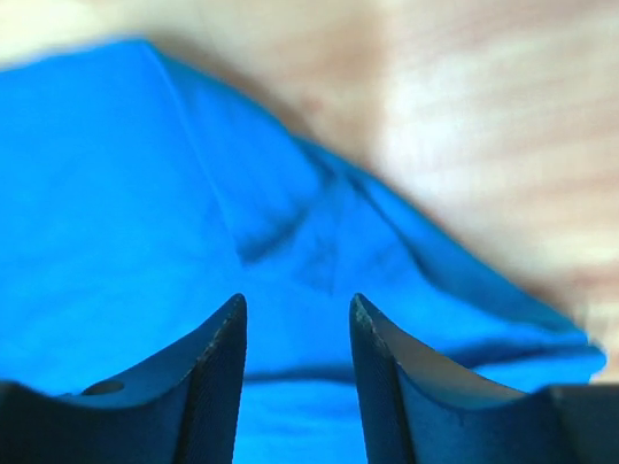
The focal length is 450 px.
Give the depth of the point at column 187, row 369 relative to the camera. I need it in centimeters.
About 8.3 cm.
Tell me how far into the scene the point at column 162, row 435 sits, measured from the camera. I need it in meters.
The camera is 0.060 m from the point at column 162, row 435.
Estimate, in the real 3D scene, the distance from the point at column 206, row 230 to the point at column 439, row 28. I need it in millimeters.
I'd say 138 mm.
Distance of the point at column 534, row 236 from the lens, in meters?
It's about 0.212 m away.
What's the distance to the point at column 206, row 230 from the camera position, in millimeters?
224 mm from the camera.
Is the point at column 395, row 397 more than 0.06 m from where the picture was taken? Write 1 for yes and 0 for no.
1
